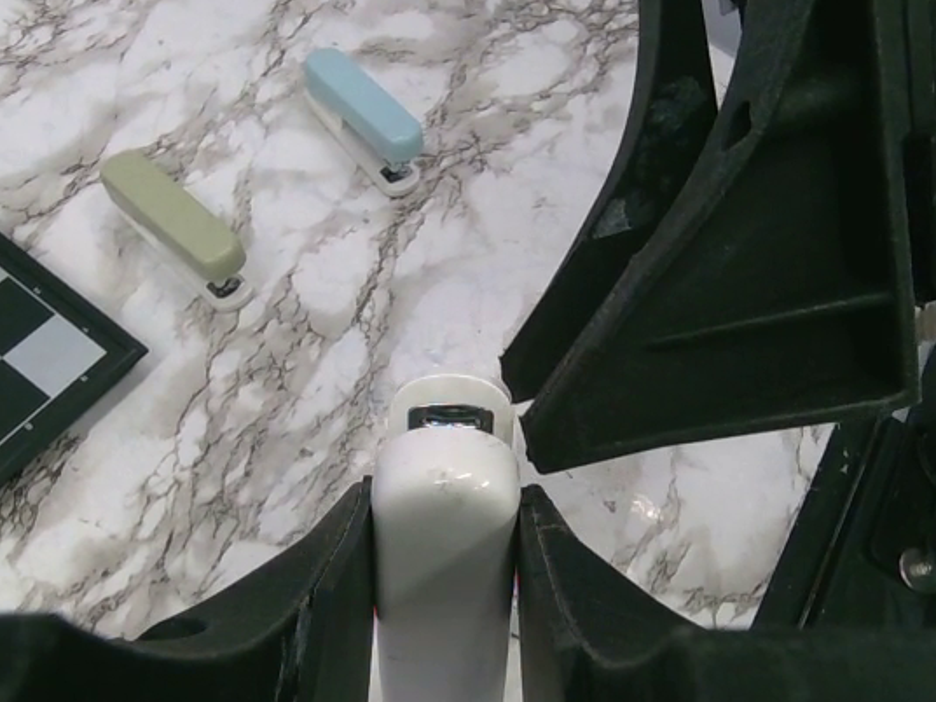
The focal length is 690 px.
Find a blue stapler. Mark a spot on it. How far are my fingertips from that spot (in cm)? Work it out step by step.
Where the fingertips would meet: at (450, 503), depth ≈ 14.9 cm
Blue stapler: at (367, 121), depth ≈ 42.6 cm
Ahead = object depth - fingertip depth = 42.6 - 14.9 = 27.7 cm
Right of the fingertips ≈ -6.4 cm
Down from the fingertips ≈ -20.4 cm
Total distance = sqrt(ahead^2 + right^2 + down^2) = sqrt(27.7^2 + (-6.4)^2 + (-20.4)^2) = 35.0 cm
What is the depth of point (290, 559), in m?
0.099
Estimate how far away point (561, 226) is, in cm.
48.3
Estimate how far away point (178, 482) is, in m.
0.371
